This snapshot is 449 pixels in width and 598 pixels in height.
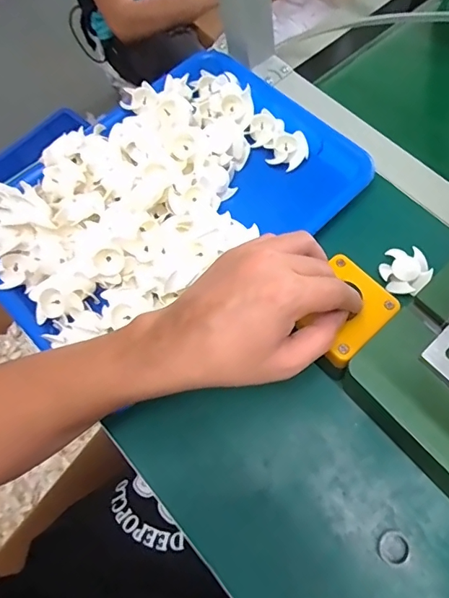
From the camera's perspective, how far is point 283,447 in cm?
36.3

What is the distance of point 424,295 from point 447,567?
7.64 inches

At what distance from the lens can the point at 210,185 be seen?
0.433 m

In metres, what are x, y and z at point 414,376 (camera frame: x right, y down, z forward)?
(0.136, 0.055, 0.313)

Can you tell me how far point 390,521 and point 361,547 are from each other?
2.9 cm

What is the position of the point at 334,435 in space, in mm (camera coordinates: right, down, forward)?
(89, 108, 359)

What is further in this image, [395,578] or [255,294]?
[395,578]

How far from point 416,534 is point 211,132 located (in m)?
0.397

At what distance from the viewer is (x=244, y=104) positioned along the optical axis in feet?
1.545

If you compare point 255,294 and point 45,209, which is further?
point 45,209

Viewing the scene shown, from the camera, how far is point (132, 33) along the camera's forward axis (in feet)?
3.384

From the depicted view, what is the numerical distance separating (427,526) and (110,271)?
322 mm

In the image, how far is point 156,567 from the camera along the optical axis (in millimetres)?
490

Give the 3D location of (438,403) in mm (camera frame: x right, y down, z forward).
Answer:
(150, 73, 306)

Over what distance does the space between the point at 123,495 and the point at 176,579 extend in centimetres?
10.6

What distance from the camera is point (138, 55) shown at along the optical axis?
3.484 ft

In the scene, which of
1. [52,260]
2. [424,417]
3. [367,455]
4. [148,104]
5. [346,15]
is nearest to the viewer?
[424,417]

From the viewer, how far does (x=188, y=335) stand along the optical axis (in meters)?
0.278

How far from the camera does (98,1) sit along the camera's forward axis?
1.046m

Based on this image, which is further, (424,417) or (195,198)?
(195,198)

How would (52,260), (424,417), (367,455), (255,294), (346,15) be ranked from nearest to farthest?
(255,294), (424,417), (367,455), (52,260), (346,15)

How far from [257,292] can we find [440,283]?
0.537ft

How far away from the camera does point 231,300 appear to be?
276mm
